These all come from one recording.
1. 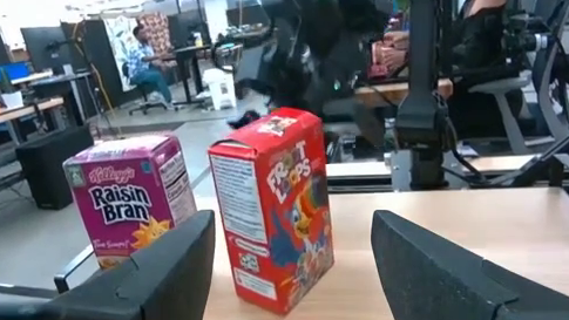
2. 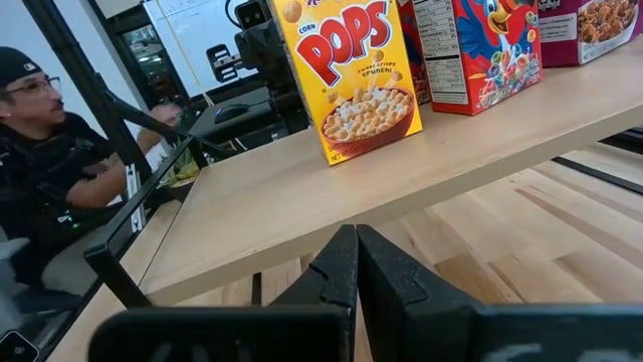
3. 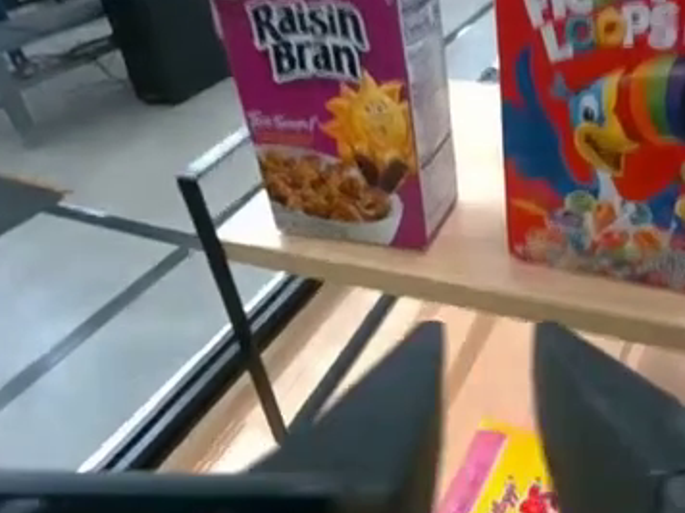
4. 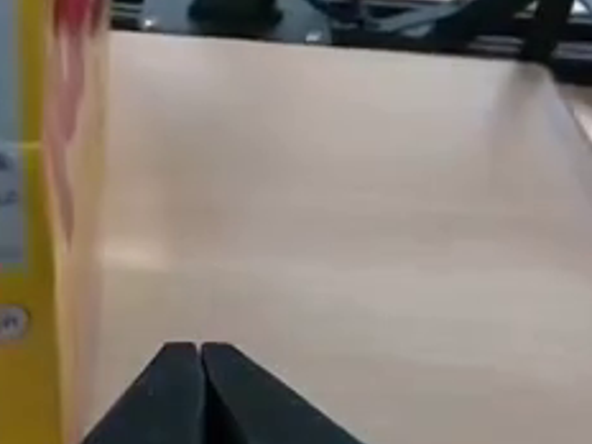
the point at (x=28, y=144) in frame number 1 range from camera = 3.0 m
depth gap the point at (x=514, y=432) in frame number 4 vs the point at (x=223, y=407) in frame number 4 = 0.1 m
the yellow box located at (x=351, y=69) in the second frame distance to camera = 0.2 m
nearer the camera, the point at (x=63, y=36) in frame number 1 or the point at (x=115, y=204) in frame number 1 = The point at (x=115, y=204) in frame number 1
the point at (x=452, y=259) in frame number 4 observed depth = 0.2 m
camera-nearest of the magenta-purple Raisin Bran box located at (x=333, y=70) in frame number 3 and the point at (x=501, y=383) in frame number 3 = The magenta-purple Raisin Bran box located at (x=333, y=70) in frame number 3
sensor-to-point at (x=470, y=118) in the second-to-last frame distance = 0.4 m
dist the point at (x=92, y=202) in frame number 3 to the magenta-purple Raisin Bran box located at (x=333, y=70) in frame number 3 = 2.5 m
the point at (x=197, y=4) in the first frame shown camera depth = 4.7 m
